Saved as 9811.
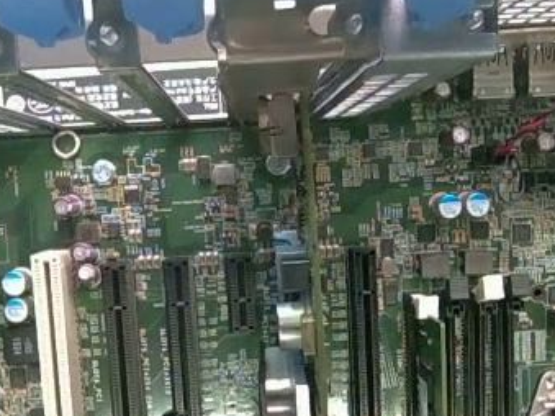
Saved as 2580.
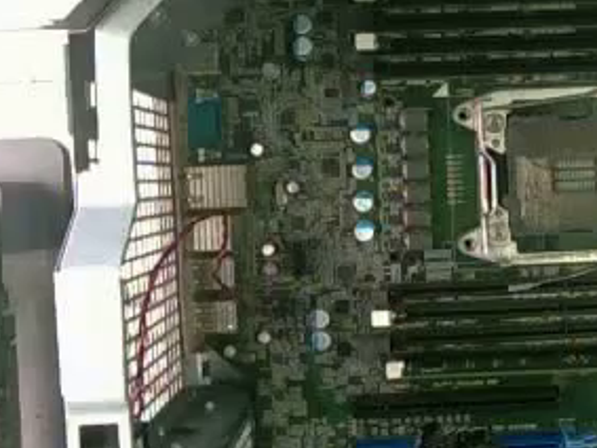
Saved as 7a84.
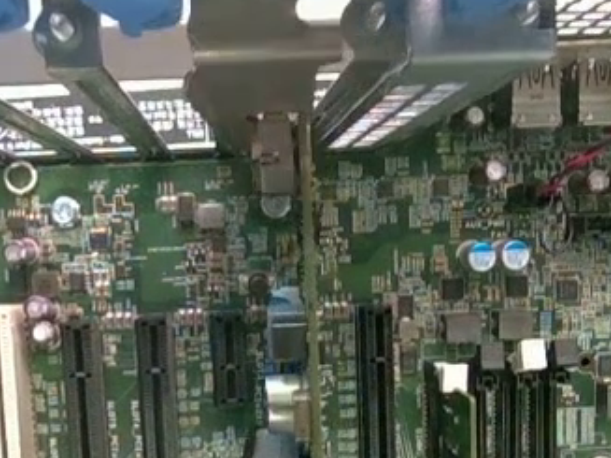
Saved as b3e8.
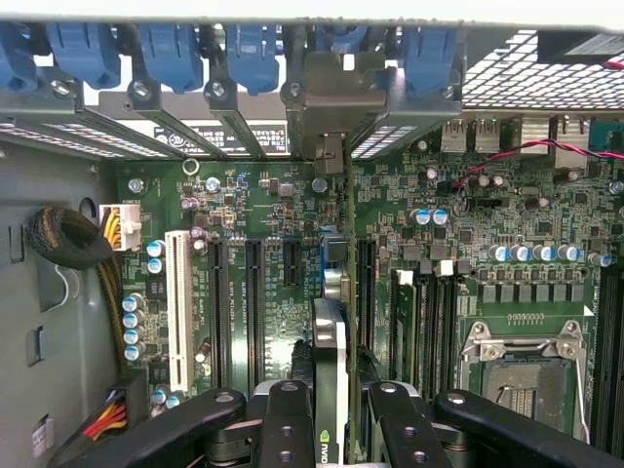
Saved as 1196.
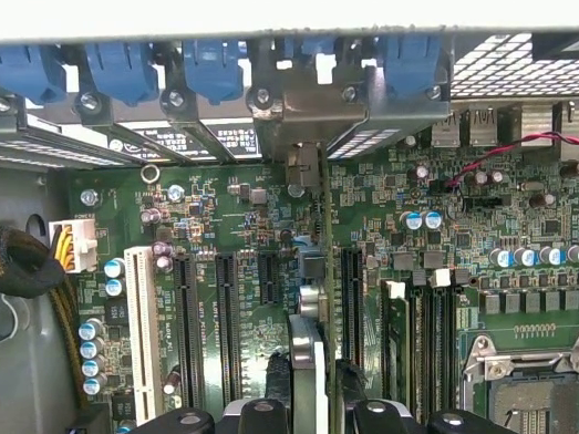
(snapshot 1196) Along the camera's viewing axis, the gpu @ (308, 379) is 0.142 metres out.
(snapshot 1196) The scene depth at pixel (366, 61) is 0.103 metres.
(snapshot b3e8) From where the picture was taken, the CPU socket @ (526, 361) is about 0.223 metres away.
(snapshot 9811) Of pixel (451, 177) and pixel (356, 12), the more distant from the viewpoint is pixel (451, 177).
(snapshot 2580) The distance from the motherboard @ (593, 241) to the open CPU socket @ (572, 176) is 0.030 metres.
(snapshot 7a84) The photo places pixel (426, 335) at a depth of 0.211 metres.
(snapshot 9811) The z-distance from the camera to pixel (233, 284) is 0.215 metres.
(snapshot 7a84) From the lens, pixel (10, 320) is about 0.189 metres away.
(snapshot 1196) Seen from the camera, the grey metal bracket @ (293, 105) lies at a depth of 0.104 metres.
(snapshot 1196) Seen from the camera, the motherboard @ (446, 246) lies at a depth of 0.217 metres.
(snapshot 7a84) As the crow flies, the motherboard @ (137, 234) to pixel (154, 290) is 0.016 metres.
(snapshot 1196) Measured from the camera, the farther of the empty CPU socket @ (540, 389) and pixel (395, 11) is the empty CPU socket @ (540, 389).
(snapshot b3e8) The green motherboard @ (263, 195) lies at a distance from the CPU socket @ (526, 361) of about 0.181 metres.
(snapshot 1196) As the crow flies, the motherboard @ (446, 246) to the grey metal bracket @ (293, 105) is 0.144 metres.
